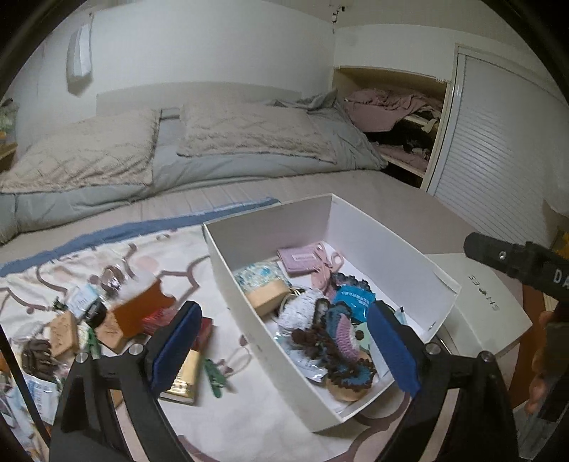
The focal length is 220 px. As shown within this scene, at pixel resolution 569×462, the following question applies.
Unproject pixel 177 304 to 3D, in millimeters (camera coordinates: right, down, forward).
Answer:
(-168, 97, 313)

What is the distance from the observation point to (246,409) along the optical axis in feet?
0.665

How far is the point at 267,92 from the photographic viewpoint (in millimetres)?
1024

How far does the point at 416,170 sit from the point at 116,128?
138.3 cm

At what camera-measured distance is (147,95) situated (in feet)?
2.309

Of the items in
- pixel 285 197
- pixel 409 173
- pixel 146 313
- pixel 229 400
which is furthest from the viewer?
pixel 409 173

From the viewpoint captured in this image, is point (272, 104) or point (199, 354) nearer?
point (199, 354)

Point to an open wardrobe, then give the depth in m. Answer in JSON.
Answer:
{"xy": [402, 117], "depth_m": 0.862}

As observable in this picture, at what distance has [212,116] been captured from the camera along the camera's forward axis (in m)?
0.732

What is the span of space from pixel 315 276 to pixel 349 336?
182 millimetres

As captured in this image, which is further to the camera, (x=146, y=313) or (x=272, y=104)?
(x=272, y=104)

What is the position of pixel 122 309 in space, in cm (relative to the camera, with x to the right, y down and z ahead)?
(-21.6, 8.9, 23.0)

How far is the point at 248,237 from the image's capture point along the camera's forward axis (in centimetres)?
37.1

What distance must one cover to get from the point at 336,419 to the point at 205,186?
75.0 cm

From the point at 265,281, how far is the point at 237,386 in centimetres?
18.3

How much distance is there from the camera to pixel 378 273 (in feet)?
1.240

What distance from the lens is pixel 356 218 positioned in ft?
1.289

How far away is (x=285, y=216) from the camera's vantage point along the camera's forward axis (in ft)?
1.285
